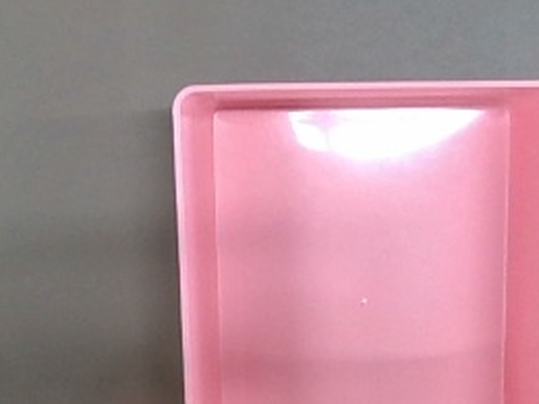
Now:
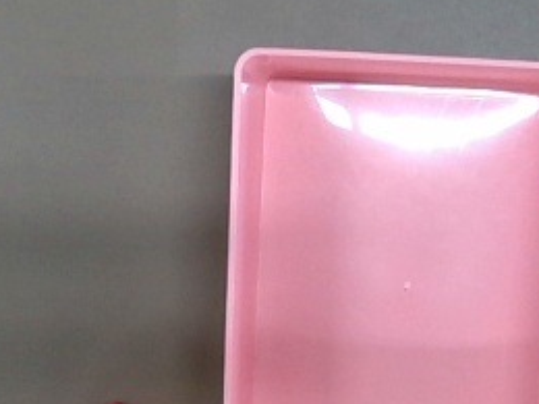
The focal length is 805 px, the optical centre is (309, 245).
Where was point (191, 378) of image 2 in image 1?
[162, 403]
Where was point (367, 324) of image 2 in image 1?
[328, 340]
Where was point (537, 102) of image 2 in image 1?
[478, 115]
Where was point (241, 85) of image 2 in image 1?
[186, 121]
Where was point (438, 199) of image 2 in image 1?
[388, 215]
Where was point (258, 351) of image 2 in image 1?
[224, 373]
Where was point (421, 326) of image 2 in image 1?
[381, 339]
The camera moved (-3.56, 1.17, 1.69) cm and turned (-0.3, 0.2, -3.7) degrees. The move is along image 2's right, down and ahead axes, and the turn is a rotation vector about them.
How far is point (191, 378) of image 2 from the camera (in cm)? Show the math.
In image 1: (162, 403)
Lens distortion: small
Without the rotation = (162, 403) rotated by (0.3, -0.2, 3.7) degrees = (149, 389)
Shift in x = 149 - 191 = -42 px
Pixels from centre = 149 - 309 = -160 px
Depth = (focal length * move right - pixels from centre * move ahead) / shift = (805 * (-3.56) - (-160) * 1.69) / (-42) = (-2865.8 - (-270.4)) / (-42) = -2595.4 / (-42) = 61.8 cm
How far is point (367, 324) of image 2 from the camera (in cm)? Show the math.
In image 1: (328, 340)
Lens distortion: small
Without the rotation = (328, 340) rotated by (0.3, -0.2, 3.7) degrees = (319, 337)
Shift in x = 319 - 367 = -48 px
Pixels from centre = 319 - 309 = 10 px
Depth = (focal length * move right - pixels from centre * move ahead) / shift = (805 * (-3.56) - 10 * 1.69) / (-48) = (-2865.8 - 16.9) / (-48) = -2882.7 / (-48) = 60.1 cm
